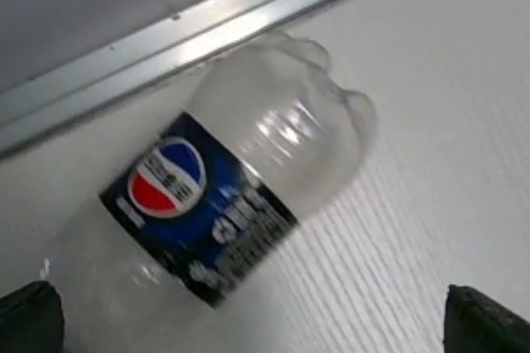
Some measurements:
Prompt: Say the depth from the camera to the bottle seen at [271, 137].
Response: approx. 217mm

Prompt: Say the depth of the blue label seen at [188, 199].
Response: approx. 212mm

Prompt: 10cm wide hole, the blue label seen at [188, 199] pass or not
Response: yes

